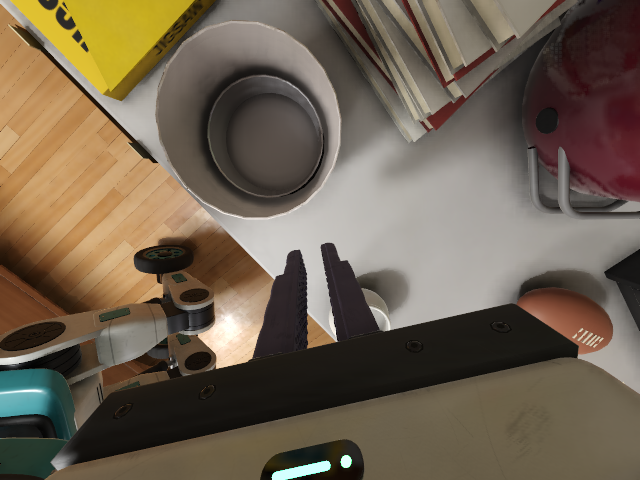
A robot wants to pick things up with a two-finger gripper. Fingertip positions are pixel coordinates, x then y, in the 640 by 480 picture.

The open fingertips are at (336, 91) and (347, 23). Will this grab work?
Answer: No

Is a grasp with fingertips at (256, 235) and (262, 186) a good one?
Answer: Yes

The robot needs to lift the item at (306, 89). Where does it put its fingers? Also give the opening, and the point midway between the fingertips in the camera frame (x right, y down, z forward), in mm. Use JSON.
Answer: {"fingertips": [[260, 78], [264, 7]], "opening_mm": 49, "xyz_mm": [-47, -161, 202]}

